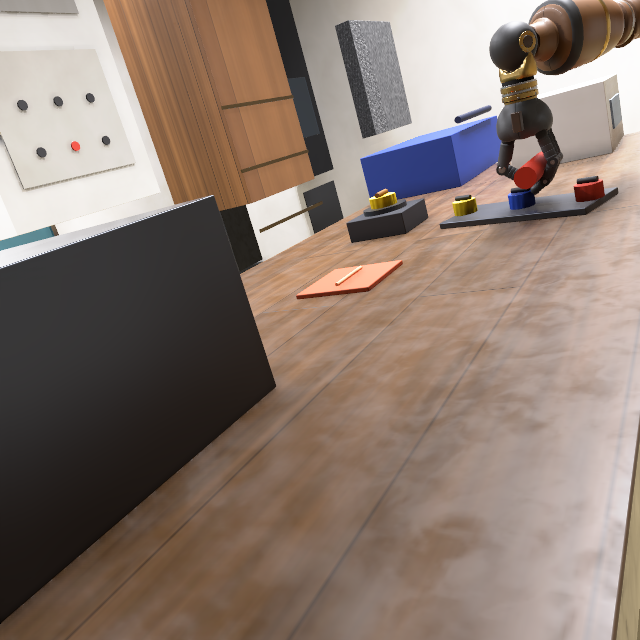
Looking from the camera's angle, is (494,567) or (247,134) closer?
(494,567)

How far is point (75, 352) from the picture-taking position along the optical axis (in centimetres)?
41.0

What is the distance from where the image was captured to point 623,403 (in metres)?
0.395

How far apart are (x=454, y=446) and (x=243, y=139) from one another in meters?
3.175

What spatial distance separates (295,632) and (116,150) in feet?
9.643

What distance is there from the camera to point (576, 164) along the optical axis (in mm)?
1406

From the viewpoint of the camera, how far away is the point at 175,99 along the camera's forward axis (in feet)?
10.947

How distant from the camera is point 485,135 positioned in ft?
5.925

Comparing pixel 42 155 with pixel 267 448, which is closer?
pixel 267 448

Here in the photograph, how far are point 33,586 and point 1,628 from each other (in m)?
0.028

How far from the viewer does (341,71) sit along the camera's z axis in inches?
171.45

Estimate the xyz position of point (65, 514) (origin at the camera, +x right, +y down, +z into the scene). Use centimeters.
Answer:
(-17.2, 13.2, 39.5)

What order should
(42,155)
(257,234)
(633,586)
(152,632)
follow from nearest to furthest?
(633,586)
(152,632)
(42,155)
(257,234)

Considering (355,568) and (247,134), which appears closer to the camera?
(355,568)

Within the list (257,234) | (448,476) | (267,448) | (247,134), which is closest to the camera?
(448,476)

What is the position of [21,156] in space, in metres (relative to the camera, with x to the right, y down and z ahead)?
(-1.263, -0.692, 2.466)

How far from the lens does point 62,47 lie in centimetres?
267.8

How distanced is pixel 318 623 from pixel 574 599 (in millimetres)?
120

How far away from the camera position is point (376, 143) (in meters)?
4.437

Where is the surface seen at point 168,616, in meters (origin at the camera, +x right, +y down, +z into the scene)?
(-0.084, 0.164, 0.322)

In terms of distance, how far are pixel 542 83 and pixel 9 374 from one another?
4035 millimetres

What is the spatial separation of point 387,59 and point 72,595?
127.55 inches

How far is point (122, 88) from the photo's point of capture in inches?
115.87
